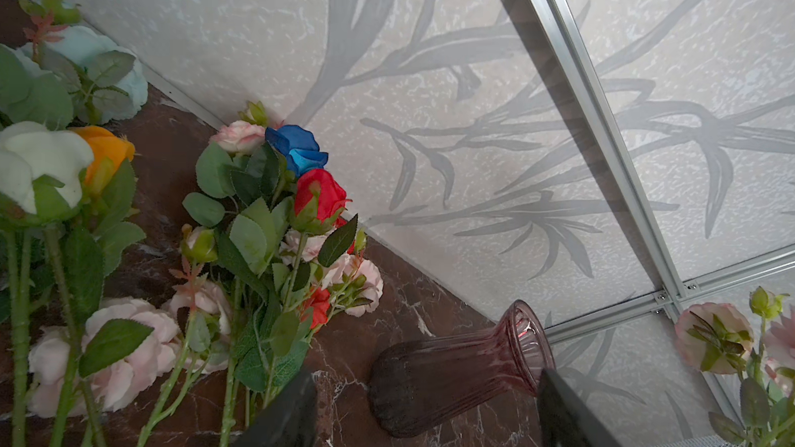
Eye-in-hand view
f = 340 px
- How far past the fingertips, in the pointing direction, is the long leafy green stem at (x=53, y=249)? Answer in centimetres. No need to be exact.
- 12 cm
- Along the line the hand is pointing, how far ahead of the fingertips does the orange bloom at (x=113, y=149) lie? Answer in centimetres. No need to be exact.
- 20 cm
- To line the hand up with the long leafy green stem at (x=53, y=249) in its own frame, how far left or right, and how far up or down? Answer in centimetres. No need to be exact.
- left 24 cm and down 4 cm
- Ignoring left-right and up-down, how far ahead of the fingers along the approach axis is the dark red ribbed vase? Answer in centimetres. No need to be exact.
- 20 cm
